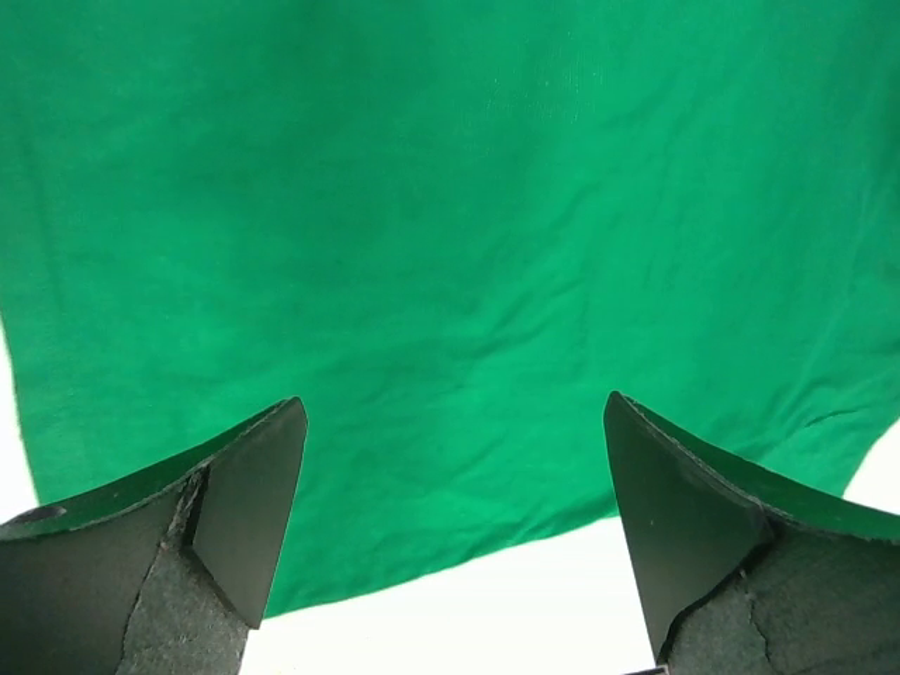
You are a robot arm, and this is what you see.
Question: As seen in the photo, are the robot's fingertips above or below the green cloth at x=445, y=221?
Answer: below

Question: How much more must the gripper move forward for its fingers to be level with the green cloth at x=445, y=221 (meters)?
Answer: roughly 0.129 meters

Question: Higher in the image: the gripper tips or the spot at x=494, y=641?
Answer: the gripper tips

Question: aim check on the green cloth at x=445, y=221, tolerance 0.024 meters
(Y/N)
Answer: N

